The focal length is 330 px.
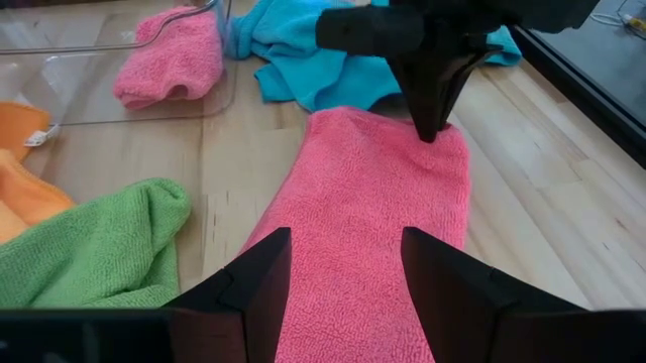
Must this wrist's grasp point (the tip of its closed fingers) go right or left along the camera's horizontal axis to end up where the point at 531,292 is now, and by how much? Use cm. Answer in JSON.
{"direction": "right", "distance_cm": 3.1}

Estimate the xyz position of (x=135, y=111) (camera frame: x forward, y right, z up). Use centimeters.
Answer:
(33.1, -18.9, 7.3)

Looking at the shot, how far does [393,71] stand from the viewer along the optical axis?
0.250 metres

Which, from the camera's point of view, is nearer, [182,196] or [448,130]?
[182,196]

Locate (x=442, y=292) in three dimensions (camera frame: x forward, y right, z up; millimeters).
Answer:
(79, 29, -27)

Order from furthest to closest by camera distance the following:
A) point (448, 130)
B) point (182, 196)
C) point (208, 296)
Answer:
point (448, 130) → point (182, 196) → point (208, 296)

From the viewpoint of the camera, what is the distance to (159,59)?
1.014 ft

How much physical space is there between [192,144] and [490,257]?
0.875 feet

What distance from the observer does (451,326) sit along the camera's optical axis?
75 millimetres

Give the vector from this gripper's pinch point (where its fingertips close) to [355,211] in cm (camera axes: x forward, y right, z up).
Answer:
(13.7, 1.5, -0.3)

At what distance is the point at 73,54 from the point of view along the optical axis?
396 mm

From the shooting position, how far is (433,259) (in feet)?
0.272

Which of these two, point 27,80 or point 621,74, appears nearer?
point 27,80

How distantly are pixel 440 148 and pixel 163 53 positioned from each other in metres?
0.273

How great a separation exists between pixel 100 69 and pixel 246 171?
24.6 centimetres

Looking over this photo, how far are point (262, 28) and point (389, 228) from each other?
0.263 m

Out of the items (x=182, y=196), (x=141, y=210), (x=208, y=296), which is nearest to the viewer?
(x=208, y=296)

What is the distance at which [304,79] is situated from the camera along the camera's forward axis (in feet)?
1.102

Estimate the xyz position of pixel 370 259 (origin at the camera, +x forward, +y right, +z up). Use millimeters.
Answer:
(223, 34, -52)

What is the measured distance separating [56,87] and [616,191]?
55.8 centimetres

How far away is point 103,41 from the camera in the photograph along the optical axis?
1.362 feet

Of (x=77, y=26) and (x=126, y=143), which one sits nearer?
(x=126, y=143)

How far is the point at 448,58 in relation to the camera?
8.40 inches

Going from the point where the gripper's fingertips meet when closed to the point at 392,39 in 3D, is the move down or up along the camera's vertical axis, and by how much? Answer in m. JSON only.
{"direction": "up", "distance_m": 0.092}

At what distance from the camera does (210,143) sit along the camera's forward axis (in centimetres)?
30.4

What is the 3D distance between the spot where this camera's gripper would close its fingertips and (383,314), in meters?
0.112

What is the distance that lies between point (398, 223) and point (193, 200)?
16.2 centimetres
